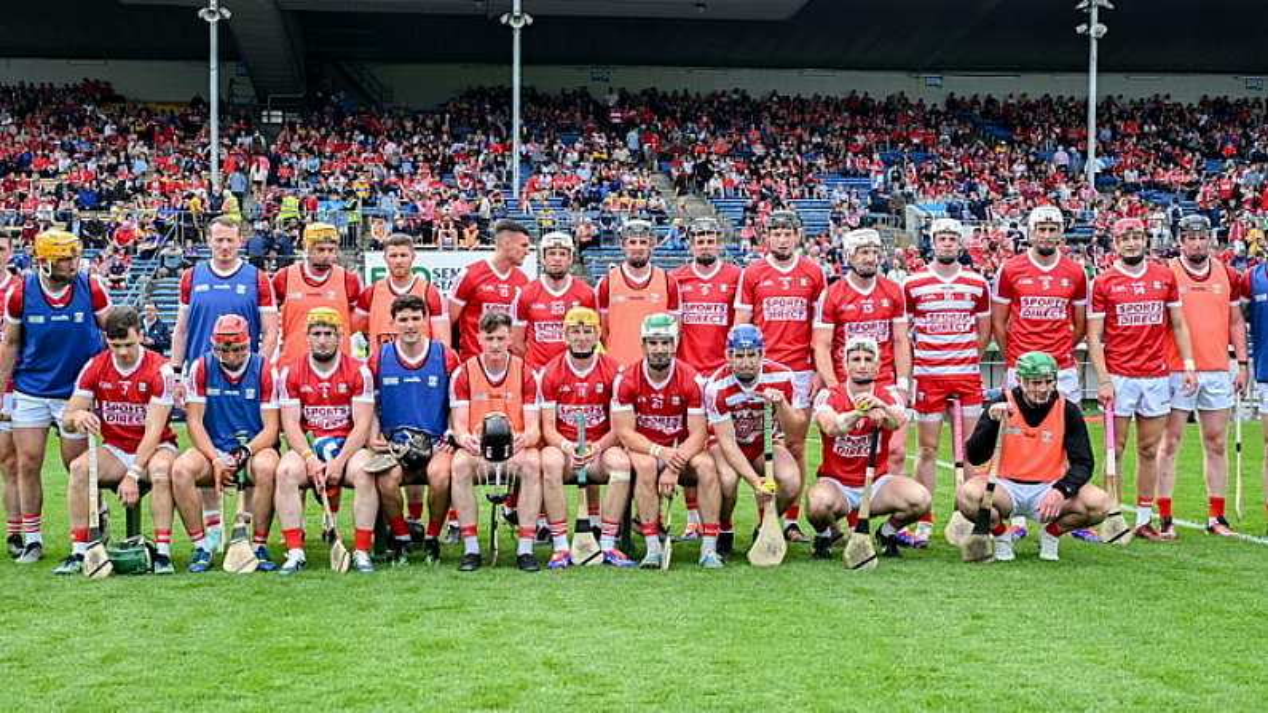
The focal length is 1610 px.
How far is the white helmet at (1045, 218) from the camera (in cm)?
978.1
